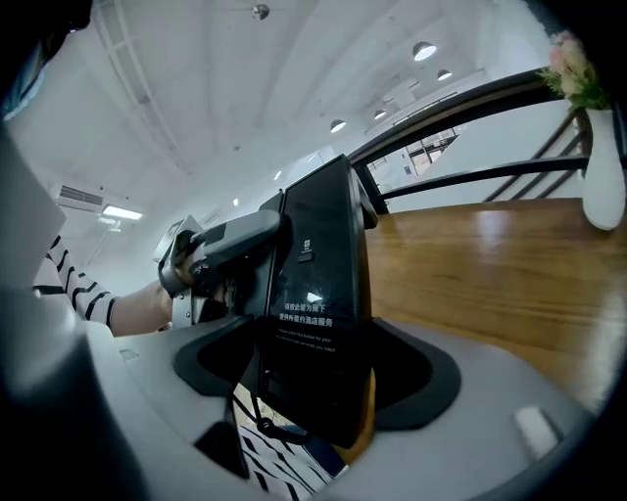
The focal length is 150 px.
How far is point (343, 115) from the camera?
4157mm

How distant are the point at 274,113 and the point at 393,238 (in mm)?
4931

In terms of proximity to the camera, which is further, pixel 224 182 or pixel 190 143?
pixel 224 182

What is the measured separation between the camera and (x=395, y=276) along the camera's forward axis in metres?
0.340

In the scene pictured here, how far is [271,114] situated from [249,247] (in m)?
5.054

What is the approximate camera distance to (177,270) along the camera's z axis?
13.1 cm

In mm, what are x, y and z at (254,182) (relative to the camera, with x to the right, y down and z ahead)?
(-1912, -2206, 4532)

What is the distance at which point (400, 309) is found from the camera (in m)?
0.260

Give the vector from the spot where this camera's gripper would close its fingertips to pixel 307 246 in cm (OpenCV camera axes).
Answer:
(0.4, -5.5, 0.6)

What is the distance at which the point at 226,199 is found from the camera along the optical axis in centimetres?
443.7

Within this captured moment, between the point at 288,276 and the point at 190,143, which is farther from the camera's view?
the point at 190,143

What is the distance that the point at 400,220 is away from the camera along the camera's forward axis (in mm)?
540

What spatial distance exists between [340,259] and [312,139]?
225.14 inches

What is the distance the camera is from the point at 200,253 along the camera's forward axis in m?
0.136

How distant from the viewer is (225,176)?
3.905m

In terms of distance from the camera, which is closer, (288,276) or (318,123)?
(288,276)

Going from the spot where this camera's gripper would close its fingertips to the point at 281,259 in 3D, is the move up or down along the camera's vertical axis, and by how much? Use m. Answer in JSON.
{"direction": "up", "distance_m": 0.044}

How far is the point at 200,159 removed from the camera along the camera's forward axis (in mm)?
3062

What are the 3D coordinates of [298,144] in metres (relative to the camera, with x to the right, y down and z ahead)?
(-0.442, -3.484, 4.348)

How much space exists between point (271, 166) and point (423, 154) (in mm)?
6100

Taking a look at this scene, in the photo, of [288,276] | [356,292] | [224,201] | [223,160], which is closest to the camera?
[356,292]

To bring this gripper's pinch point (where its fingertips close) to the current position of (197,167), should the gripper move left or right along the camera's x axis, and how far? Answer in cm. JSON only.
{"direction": "left", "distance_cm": 313.3}

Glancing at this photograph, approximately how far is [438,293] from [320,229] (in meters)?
0.287

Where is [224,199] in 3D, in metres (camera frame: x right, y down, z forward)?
(-2.889, -1.648, 4.404)

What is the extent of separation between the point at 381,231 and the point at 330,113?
565.0 cm

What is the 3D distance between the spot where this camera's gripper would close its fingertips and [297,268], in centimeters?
3.8

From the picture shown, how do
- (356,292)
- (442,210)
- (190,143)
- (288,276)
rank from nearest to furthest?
(356,292) → (288,276) → (442,210) → (190,143)
